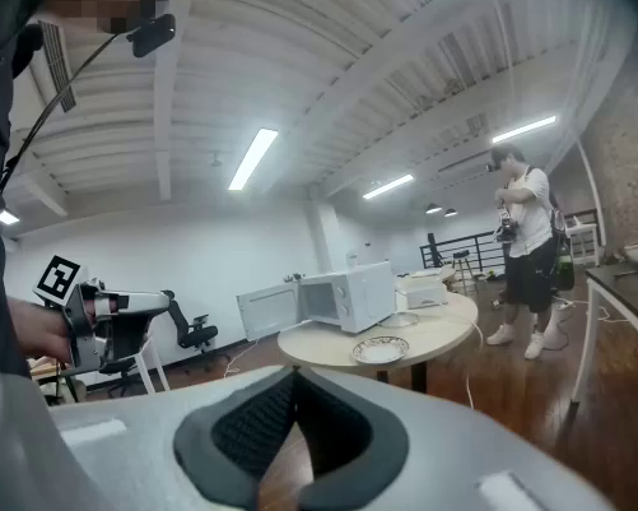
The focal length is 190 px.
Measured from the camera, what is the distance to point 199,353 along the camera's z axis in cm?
222.9

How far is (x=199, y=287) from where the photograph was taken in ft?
8.352

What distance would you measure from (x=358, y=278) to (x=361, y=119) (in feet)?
8.594

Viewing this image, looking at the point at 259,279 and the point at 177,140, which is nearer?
the point at 177,140

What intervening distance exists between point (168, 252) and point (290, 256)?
2147 millimetres

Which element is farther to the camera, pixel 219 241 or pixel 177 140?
pixel 219 241

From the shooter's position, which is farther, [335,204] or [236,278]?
[335,204]

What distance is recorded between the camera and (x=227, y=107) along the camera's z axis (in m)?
1.644

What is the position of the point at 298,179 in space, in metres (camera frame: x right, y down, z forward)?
(-0.391, -1.557, 3.798)

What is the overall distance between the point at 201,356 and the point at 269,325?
2.275m

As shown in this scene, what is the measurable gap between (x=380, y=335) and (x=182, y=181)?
11.248 ft

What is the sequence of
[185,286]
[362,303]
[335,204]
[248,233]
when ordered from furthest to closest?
[335,204], [248,233], [185,286], [362,303]

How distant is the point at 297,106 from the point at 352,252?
10.557ft

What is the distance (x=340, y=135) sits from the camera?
2711 millimetres

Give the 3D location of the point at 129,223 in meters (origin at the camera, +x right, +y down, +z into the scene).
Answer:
(-2.734, -0.545, 2.037)

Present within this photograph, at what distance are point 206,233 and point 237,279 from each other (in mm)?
903

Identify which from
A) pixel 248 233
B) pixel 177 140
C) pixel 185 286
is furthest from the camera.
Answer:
pixel 248 233

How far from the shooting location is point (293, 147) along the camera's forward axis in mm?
2352

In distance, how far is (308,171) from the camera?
357.9 centimetres

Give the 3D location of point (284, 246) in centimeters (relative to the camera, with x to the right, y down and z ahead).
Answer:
(-65.7, -17.7, 366.1)

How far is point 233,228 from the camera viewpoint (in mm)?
3074

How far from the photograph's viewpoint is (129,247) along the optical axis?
1996 mm

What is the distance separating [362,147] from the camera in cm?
314.1
